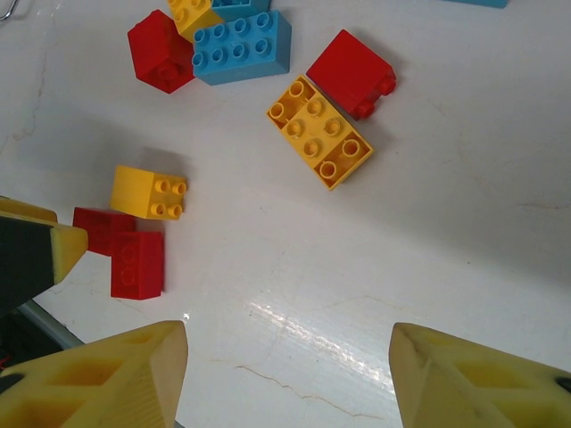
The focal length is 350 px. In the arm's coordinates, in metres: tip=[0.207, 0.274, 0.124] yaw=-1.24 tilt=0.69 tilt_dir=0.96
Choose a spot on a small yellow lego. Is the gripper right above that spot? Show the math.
Small yellow lego: at (193, 15)
Going straight down, the gripper lands at: (376, 289)
Gap right in the picture ≈ -0.117 m
Gap up in the picture ≈ 0.180 m
Picture right, in the arm's axes = (cos(yaw), sin(yaw)) = (cos(-1.24), sin(-1.24)) = (0.325, -0.946)
Picture up, in the arm's axes = (-sin(yaw), cos(yaw)) = (0.946, 0.325)
Move = gap right × picture right + gap up × picture up = -0.117 × (0.325, -0.946) + 0.180 × (0.946, 0.325) = (0.132, 0.169) m
New position = tip + move = (0.207, 0.274) + (0.132, 0.169) = (0.339, 0.443) m
Distance to move = √(0.132² + 0.169²) = 0.214 m
Lined up (within 0.02 m)? 0.214 ≥ 0.02, so no
